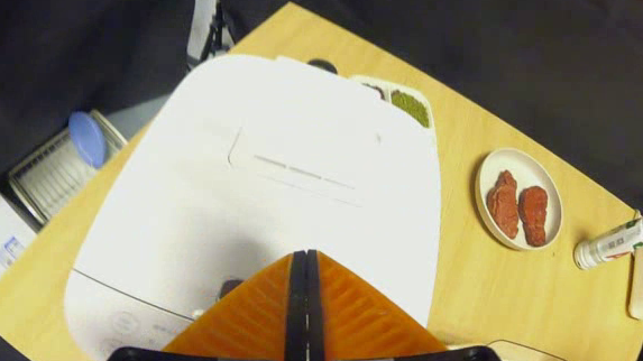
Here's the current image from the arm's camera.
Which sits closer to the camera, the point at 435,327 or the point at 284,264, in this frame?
the point at 284,264

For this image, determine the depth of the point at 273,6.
approximately 31.5 in

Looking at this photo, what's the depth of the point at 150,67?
approximately 39.0 in

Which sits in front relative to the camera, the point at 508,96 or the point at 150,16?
the point at 508,96

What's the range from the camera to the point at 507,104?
approximately 25.8 in

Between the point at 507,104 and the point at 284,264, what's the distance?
approximately 26.7 in

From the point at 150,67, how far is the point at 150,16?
approximately 9.9 in

